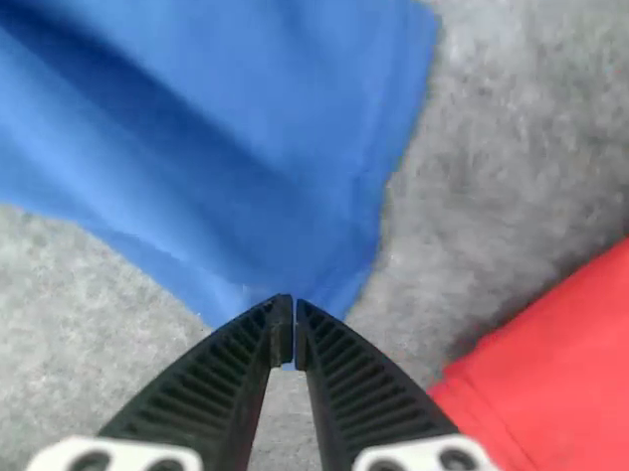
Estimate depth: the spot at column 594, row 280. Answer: 16.6 centimeters
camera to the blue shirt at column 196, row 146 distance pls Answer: 17.0 centimeters
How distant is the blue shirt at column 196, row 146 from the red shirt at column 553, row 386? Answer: 15.7 centimeters
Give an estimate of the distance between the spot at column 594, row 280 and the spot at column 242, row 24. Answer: 15.8 centimeters
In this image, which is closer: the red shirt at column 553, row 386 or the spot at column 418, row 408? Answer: The spot at column 418, row 408
